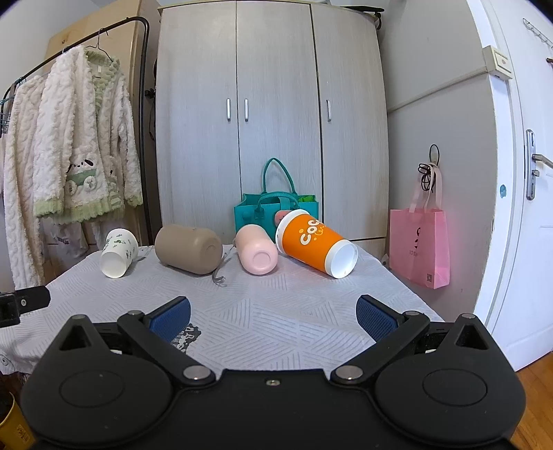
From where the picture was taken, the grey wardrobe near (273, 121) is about 0.982 metres away.
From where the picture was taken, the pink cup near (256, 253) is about 0.383 metres away.
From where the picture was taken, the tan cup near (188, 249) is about 0.375 metres away.
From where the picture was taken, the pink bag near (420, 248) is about 0.801 metres away.
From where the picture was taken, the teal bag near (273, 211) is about 0.871 metres away.
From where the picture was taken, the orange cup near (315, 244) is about 0.388 metres away.
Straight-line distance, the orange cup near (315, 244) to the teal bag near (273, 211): 0.497 metres.
